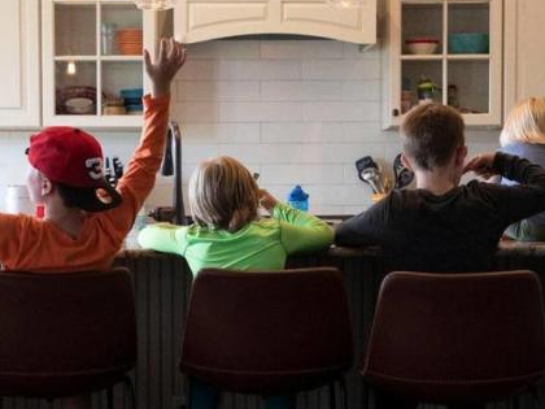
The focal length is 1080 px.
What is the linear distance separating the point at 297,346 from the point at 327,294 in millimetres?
139

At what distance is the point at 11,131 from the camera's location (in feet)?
16.9

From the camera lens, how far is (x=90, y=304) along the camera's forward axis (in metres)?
2.48

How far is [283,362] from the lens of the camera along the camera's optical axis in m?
2.48

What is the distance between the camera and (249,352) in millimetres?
2473

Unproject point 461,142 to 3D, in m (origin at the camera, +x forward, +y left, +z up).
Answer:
(2.66, -0.46, 0.15)

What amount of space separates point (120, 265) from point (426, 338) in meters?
0.91

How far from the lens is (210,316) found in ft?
8.17

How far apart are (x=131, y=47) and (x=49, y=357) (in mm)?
2725

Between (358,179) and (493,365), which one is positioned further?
(358,179)

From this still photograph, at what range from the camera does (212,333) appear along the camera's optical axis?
2.49m

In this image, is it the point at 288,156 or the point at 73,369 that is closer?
the point at 73,369

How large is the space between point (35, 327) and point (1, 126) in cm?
262

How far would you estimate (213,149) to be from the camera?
5.29 meters

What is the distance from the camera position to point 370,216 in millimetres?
2612

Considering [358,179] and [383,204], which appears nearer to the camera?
[383,204]

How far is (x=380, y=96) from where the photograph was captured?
5314 mm

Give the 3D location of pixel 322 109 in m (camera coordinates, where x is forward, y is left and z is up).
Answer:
(5.31, -0.24, 0.46)

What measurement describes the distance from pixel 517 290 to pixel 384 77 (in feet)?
9.24

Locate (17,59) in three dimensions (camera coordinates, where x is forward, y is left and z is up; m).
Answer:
(4.87, 1.16, 0.66)

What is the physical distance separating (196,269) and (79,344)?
0.37 meters
